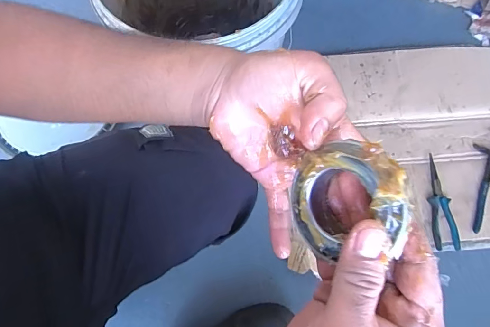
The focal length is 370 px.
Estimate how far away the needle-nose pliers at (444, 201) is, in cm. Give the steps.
Edges: (429, 153), (458, 250)
Actual size across the line of sight ≈ 21.0 cm
Size in pixels = √((458 - 429)² + (250 - 153)²) = 101 px
Distance from the camera = focal length × actual size / size in pixels = 370 × 21.0 / 101 = 76.9 cm
